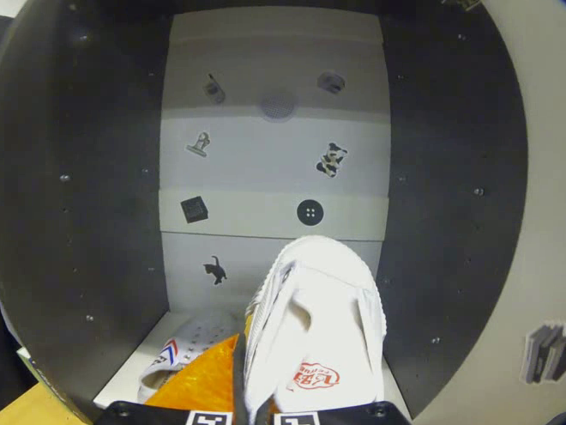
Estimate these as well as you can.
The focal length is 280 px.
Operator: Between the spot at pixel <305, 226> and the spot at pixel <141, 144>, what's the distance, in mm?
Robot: Approximately 264mm.
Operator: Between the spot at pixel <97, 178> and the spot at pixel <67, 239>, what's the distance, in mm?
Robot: Approximately 83mm.
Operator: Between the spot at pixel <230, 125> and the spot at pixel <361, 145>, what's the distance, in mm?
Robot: Approximately 193mm.
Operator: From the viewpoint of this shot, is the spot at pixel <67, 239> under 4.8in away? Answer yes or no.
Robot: No.
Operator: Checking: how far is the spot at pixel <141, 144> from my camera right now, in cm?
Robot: Approximately 33.3cm.
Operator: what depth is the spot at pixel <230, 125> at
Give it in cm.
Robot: Approximately 38.7cm.
